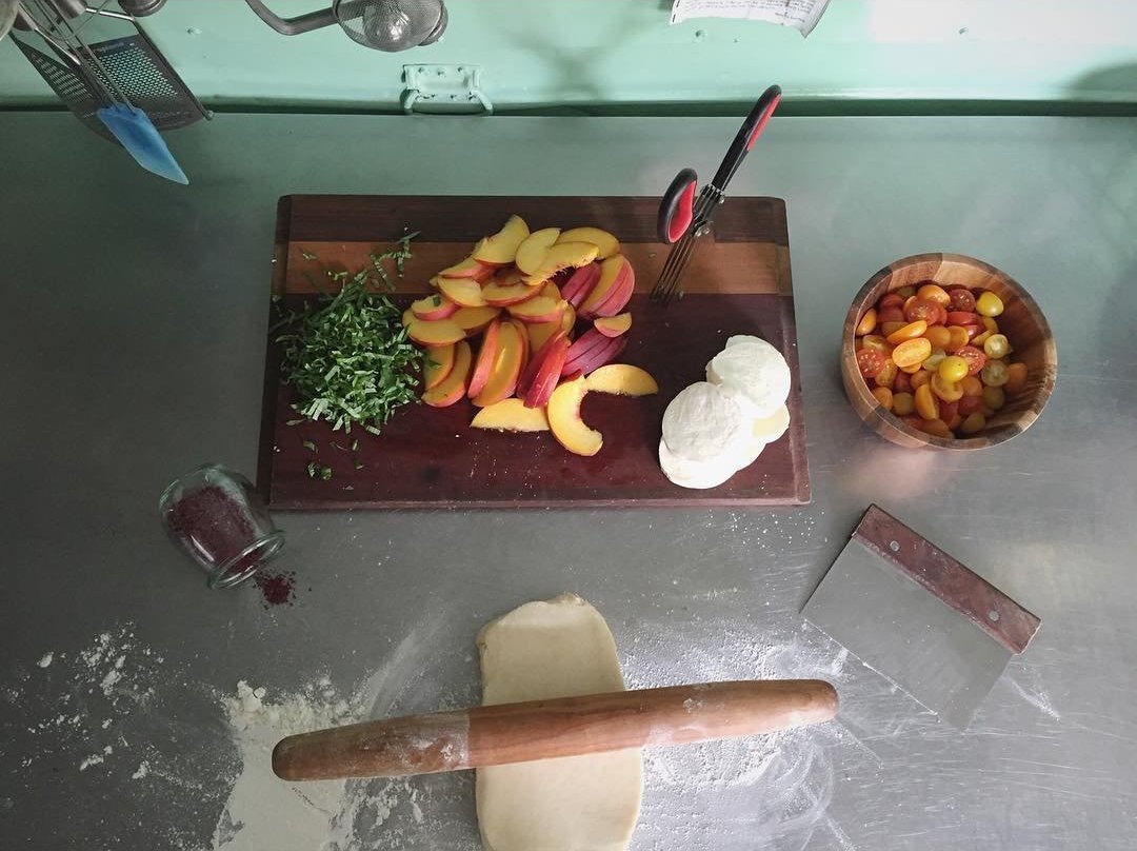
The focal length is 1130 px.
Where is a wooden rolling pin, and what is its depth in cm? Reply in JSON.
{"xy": [551, 729], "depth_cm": 79.1}
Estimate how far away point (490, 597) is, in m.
0.89
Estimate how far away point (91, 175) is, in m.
0.99
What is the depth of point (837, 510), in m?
0.92
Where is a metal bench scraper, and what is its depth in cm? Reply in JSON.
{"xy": [920, 617], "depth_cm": 88.8}
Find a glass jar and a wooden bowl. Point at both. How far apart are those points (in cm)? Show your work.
Glass jar: pixel (219, 523), depth ≈ 84.5 cm
Wooden bowl: pixel (1010, 324), depth ≈ 89.1 cm
Gap across the image ≈ 62.9 cm
Depth gap = 89.1 − 84.5 = 4.6 cm
Total distance = √(gap across the image² + depth gap²) = √(62.9² + 4.6²) = 63.1 cm
